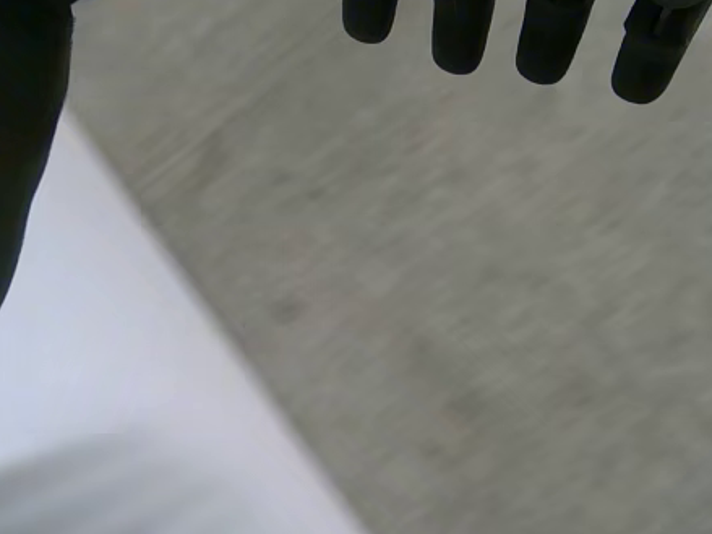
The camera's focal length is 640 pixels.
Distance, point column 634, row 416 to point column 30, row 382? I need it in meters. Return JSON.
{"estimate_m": 0.510}
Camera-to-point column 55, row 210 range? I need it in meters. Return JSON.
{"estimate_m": 0.510}
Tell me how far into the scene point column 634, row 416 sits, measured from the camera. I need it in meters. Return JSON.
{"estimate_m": 0.591}
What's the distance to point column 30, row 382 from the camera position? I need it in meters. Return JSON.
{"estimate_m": 0.336}
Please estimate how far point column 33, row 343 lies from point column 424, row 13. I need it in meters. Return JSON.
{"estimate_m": 0.491}
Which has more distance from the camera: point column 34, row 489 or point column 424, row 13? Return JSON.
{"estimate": "point column 424, row 13"}
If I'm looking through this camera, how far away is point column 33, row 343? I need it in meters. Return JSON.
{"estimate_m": 0.363}
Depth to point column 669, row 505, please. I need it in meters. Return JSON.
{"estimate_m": 0.580}
